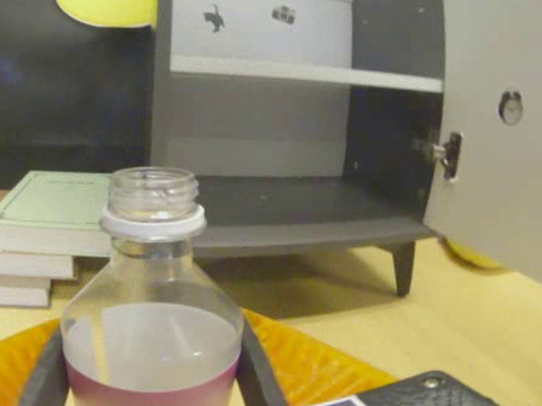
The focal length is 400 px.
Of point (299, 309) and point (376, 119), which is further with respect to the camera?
point (376, 119)

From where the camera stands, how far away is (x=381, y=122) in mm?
620

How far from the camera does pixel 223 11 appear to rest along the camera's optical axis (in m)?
0.598

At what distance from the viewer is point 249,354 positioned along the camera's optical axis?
0.124 m

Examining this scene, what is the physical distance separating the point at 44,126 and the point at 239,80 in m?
0.424

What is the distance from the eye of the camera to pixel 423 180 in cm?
52.4

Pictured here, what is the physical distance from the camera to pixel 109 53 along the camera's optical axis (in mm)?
687

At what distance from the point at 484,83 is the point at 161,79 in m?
0.360

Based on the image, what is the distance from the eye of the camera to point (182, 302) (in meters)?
0.113

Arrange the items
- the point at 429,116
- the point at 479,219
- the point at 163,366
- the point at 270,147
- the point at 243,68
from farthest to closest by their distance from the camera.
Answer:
1. the point at 270,147
2. the point at 429,116
3. the point at 479,219
4. the point at 243,68
5. the point at 163,366

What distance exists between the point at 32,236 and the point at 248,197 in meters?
0.303

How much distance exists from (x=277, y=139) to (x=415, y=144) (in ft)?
0.833

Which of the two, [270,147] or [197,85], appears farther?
[270,147]

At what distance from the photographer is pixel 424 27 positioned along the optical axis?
0.485 m

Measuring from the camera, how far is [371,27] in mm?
618

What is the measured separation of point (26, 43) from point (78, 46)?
4.48 inches

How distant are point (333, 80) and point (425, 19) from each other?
22.3cm

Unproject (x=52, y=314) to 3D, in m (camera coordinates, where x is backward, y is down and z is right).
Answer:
(-0.427, 0.175, -0.259)

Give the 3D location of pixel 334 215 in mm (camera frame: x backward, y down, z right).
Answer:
(-531, 22, 87)

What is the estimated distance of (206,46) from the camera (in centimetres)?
61.4

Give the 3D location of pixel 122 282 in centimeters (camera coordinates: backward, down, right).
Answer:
(-11.0, 2.8, -4.2)

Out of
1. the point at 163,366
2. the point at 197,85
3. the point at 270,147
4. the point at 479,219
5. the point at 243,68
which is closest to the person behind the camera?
the point at 163,366

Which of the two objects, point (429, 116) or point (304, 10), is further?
point (304, 10)
